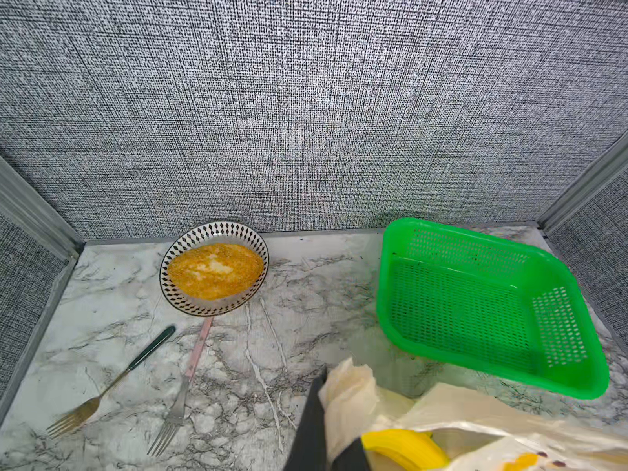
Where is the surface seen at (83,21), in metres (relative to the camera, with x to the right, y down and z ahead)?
(-0.287, -0.250, 0.342)

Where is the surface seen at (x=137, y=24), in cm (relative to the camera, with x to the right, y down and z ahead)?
(-22.6, -25.3, 34.9)

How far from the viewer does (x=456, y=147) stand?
526mm

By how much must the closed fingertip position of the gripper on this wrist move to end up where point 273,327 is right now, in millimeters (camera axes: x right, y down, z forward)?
(-77, 110, 398)

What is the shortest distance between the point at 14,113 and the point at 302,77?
1.426 feet

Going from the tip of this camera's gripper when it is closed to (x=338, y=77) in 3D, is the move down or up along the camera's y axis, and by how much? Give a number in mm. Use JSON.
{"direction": "up", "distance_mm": 285}

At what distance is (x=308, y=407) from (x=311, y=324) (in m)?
0.44

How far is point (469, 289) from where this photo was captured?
55.9cm

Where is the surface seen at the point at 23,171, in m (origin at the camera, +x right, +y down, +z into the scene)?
(-0.519, -0.107, 0.489)

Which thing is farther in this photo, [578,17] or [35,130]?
[35,130]

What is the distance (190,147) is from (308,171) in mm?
221

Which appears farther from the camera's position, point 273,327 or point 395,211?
point 395,211

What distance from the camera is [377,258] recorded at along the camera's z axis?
59.9 cm

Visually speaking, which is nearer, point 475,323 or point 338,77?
point 338,77

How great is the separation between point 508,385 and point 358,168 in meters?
0.47

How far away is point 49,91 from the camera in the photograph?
39.5 centimetres

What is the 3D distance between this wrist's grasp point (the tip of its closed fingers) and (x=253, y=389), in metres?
0.40

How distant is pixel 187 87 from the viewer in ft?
1.36

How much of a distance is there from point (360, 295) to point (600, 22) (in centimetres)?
54.8

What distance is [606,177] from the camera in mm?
584

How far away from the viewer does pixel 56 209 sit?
1.810 feet

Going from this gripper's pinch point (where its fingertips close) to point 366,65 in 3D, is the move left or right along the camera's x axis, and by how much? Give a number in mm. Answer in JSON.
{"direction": "right", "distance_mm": 79}

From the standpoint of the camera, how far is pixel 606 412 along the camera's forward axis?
446 millimetres

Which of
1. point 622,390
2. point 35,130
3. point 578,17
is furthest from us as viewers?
point 622,390

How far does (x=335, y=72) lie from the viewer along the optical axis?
0.41 metres

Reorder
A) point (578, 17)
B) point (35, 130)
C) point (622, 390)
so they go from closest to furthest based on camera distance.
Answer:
point (578, 17), point (35, 130), point (622, 390)

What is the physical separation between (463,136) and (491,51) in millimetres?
140
